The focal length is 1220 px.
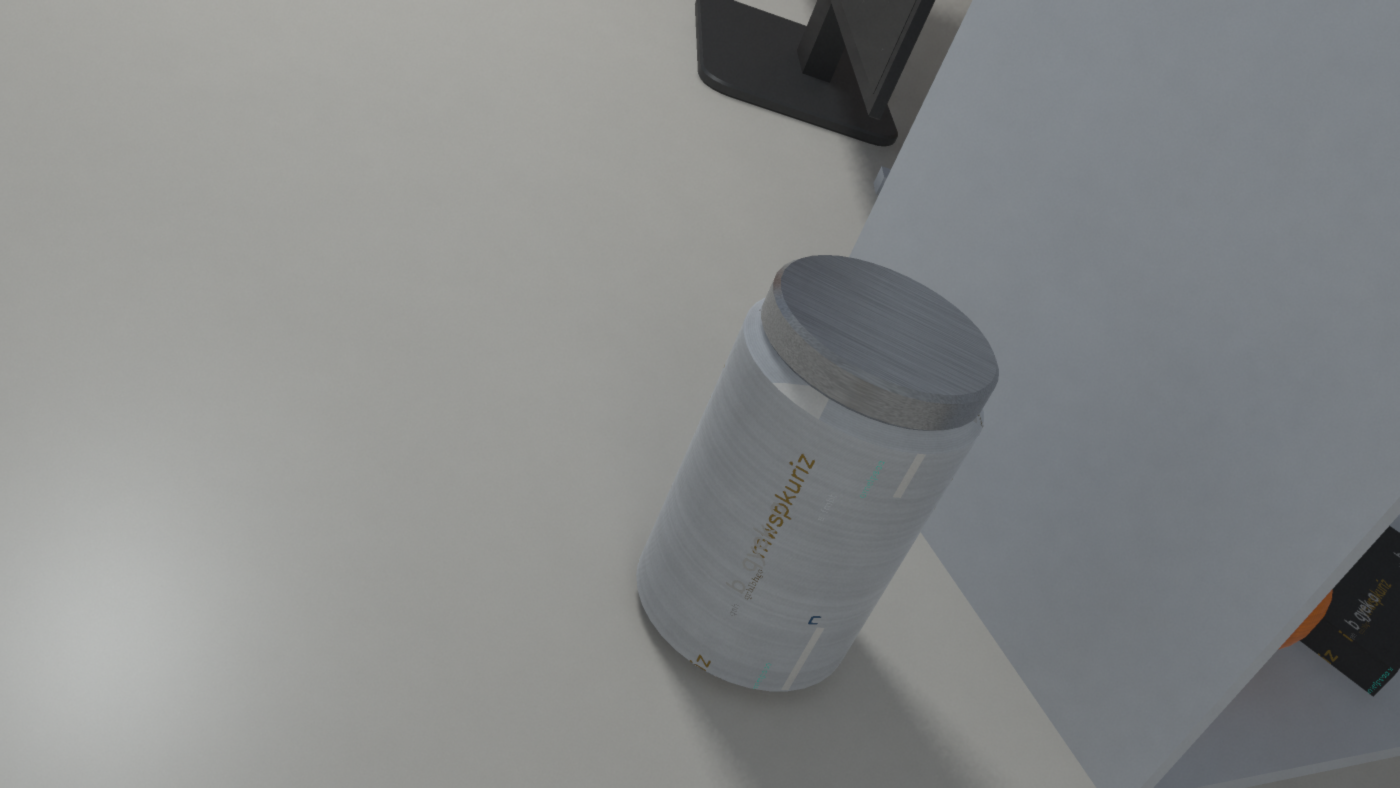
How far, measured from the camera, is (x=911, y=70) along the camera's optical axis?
1.167 m

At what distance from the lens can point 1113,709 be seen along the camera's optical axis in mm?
471

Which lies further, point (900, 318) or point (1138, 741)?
point (1138, 741)

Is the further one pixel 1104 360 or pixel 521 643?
pixel 1104 360

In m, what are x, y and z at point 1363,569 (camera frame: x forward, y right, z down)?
(0.637, 0.347, 0.092)

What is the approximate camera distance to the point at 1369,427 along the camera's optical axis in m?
0.386

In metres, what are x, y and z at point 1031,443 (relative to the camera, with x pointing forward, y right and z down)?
(0.512, 0.140, 0.021)

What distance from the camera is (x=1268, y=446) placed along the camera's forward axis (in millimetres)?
416

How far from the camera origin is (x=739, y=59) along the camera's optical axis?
988 millimetres

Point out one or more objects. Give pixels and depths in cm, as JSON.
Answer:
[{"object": "jar", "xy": [813, 470], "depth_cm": 39.2}]

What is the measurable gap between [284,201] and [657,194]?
0.783 feet

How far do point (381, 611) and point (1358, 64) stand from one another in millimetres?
372

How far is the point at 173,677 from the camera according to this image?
376 millimetres

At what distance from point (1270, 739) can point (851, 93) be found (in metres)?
0.646

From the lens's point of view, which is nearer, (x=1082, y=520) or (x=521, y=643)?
(x=521, y=643)

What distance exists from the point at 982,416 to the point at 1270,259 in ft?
0.369

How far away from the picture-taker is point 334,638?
1.341ft

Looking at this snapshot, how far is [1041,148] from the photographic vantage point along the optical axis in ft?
1.679
